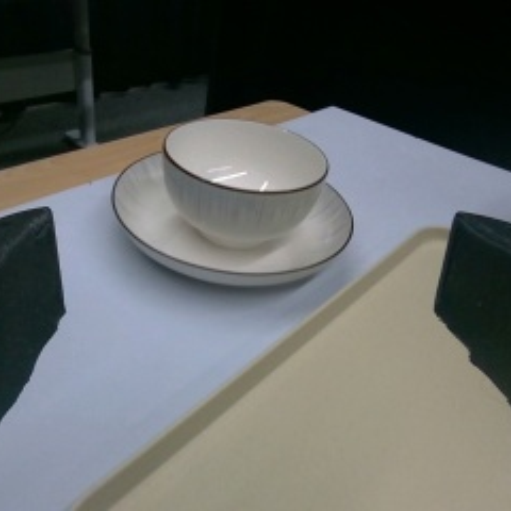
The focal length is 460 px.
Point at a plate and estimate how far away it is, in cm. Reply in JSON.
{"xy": [294, 250], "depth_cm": 35.1}
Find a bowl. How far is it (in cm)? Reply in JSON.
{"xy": [245, 169], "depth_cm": 37.1}
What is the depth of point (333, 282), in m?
0.33
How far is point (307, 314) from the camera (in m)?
0.30
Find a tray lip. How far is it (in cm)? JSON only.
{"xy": [111, 488], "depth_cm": 19.0}
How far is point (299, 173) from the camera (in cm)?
35.1
